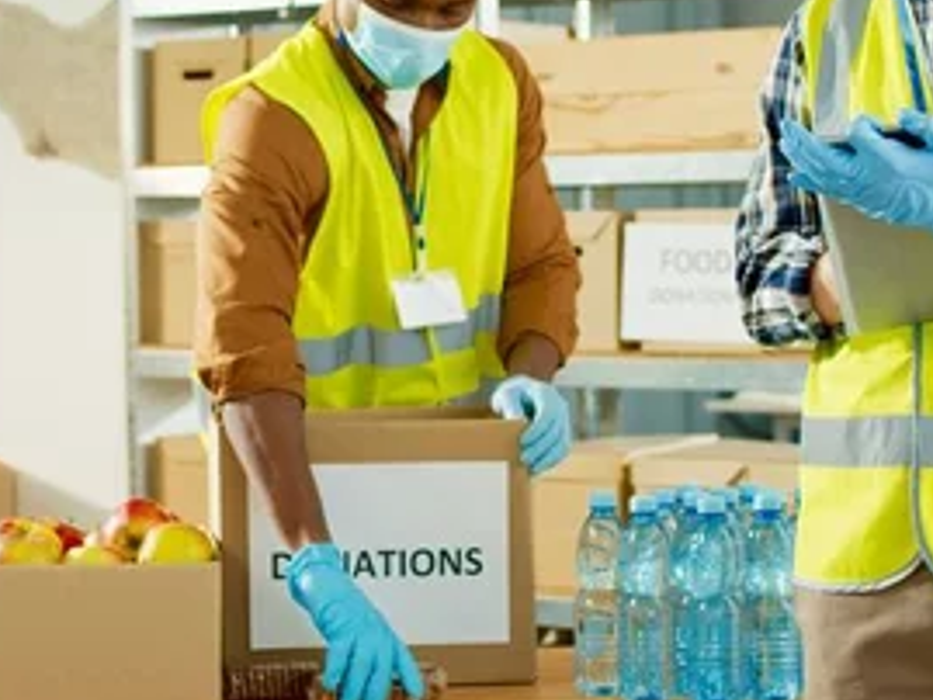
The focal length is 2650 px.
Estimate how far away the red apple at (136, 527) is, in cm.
271.7
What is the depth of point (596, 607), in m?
2.809
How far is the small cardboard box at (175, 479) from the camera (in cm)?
554.7
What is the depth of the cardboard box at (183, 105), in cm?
575.8
